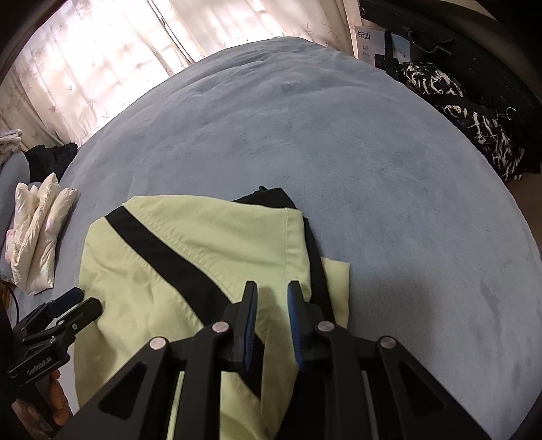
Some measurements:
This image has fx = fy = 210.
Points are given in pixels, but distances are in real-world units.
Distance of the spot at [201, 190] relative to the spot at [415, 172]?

approximately 22.7cm

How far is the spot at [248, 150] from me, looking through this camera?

approximately 23.8cm

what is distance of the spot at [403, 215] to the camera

approximately 14.6cm

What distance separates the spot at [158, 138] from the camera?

approximately 34.7cm

